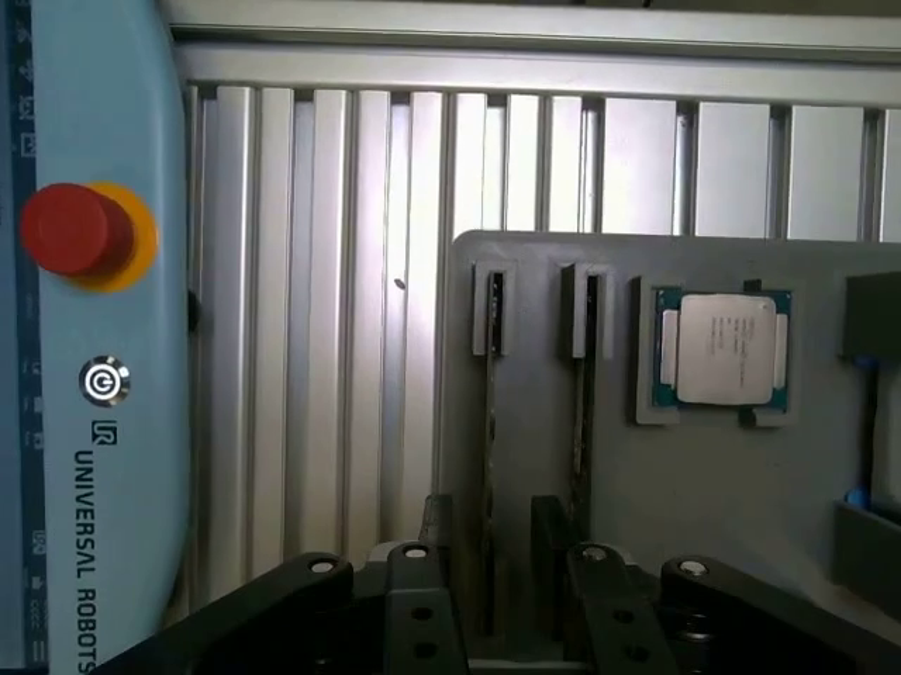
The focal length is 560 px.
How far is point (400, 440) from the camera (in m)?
0.234
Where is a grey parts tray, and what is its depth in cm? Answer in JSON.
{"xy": [736, 488], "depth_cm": 22.6}
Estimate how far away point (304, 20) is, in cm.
22.7
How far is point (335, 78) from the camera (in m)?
0.229
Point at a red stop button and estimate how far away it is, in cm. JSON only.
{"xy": [76, 231], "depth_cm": 16.9}
